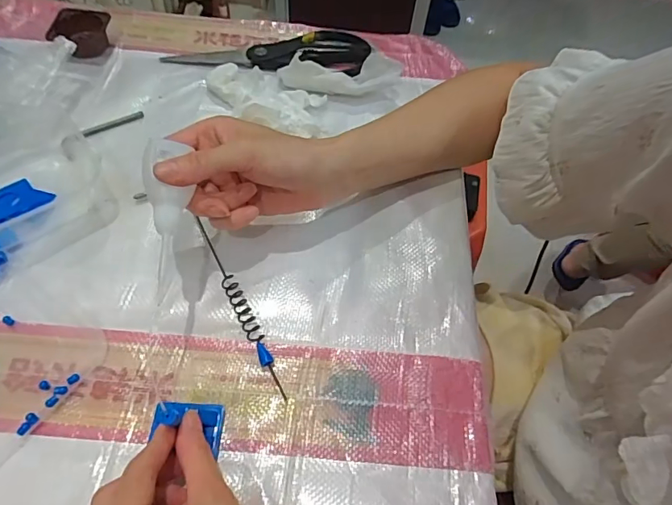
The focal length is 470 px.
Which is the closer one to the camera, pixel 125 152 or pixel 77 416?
pixel 77 416

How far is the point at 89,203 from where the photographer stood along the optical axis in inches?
15.43

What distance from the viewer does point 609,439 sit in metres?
0.352

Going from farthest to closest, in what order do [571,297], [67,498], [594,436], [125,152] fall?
[571,297], [125,152], [594,436], [67,498]

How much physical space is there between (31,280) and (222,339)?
0.513 feet

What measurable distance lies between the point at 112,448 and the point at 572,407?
1.189 feet

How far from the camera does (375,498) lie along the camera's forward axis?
288 millimetres

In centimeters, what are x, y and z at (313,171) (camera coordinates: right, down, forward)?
(-1.6, -5.8, 33.6)

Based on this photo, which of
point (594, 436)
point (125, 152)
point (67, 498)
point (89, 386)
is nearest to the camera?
point (67, 498)

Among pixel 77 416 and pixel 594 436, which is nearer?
pixel 77 416

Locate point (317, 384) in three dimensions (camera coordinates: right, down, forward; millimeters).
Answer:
(-13, 92, 323)

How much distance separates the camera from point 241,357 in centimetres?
33.0

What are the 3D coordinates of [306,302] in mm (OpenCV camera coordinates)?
(-23, 38, 359)

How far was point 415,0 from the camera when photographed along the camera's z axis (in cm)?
237.6

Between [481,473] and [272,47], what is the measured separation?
0.462 metres

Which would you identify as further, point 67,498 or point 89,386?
point 89,386

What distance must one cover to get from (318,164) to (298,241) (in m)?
0.079

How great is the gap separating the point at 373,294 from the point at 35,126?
336mm

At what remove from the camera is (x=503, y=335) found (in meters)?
0.456

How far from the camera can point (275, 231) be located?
39.5 centimetres

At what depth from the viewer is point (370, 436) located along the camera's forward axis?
30.7 cm

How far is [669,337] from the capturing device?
0.285m

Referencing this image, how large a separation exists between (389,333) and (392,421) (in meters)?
0.064
